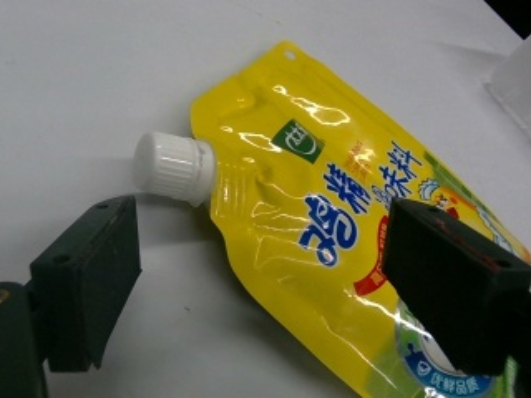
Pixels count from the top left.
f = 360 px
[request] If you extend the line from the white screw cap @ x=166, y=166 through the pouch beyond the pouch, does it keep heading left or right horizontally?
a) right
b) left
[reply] a
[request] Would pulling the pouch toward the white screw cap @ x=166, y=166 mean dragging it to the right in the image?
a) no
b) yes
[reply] a
